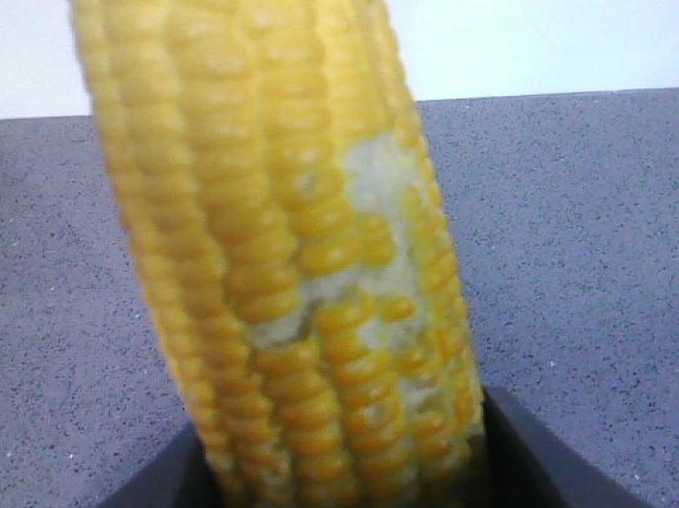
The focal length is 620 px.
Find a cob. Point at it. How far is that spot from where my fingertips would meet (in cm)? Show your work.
Where the fingertips would meet: pixel (353, 435), depth ≈ 12.0 cm
Cob: pixel (271, 169), depth ≈ 7.4 cm
Ahead = object depth - fingertip depth = 7.4 - 12.0 = -4.6 cm
Right of the fingertips ≈ -1.0 cm
Down from the fingertips ≈ -4.3 cm
Straight-line distance = √(ahead² + right² + down²) = √((-4.6)² + (-1.0)² + (-4.3)²) = 6.4 cm
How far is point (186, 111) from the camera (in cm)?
7.2
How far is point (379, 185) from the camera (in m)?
0.080
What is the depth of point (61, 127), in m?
0.561
